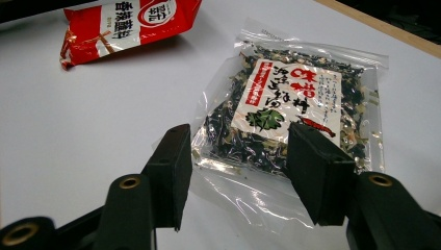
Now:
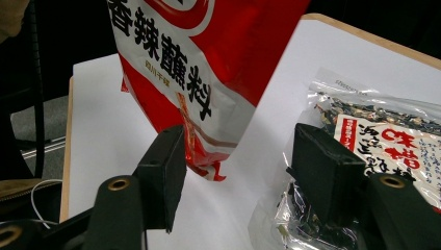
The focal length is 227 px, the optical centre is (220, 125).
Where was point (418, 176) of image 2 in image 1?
[312, 103]
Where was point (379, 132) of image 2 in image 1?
[289, 71]
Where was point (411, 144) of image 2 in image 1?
[312, 79]
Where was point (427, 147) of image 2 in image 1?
[325, 81]
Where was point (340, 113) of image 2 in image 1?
[261, 58]
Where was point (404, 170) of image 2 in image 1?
[302, 99]
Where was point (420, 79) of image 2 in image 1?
[335, 27]
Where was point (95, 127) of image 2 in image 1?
[21, 87]
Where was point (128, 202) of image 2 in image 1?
on the gripper
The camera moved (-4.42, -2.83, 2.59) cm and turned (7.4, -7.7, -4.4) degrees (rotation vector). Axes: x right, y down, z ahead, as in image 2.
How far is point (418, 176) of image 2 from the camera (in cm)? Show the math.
Match in image 1: (312, 103)
Lens distortion: small
Without the rotation = (312, 103) rotated by (-7.4, 7.7, 4.4) degrees = (350, 141)
Parallax in x = 350 - 418 = -68 px
Pixels from centre = 350 - 220 = 130 px
Depth = (focal length × move right - pixels from centre × move ahead) / parallax = (227 × (-4.42) - 130 × 2.59) / (-68) = (-1003.34 - 336.7) / (-68) = -1340.04 / (-68) = 19.7 cm
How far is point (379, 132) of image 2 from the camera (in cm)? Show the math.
Match in image 1: (289, 71)
Lens distortion: small
Without the rotation = (289, 71) rotated by (-7.4, 7.7, 4.4) degrees = (325, 106)
Parallax in x = 325 - 379 = -54 px
Pixels from centre = 325 - 220 = 105 px
Depth = (focal length × move right - pixels from centre × move ahead) / parallax = (227 × (-4.42) - 105 × 2.59) / (-54) = (-1003.34 - 271.95) / (-54) = -1275.29 / (-54) = 23.6 cm
